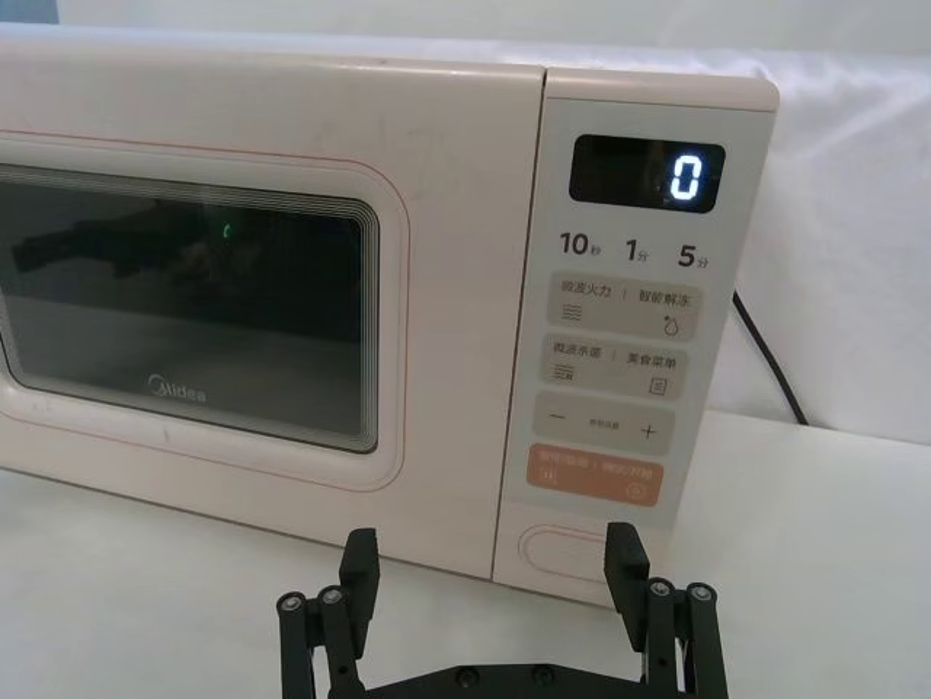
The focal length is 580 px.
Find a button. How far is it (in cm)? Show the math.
Pixel: (570, 418)
Edges: (534, 412), (670, 433)
Size in the image = sqrt((670 - 534)**2 + (433 - 412)**2) = 138 px
Actual size ~ 5.8 cm
Depth = focal length * actual size / size in the image = 580 * 5.8 / 138 = 24.4 cm
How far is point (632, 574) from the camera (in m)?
0.158
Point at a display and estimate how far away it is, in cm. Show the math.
Pixel: (645, 174)
Edges: (571, 166), (719, 179)
Size in the image = sqrt((719 - 571)**2 + (179 - 166)**2) = 149 px
Actual size ~ 5.3 cm
Depth = focal length * actual size / size in the image = 580 * 5.3 / 149 = 20.6 cm
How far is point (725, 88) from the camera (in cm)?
19.3
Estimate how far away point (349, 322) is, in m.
0.264
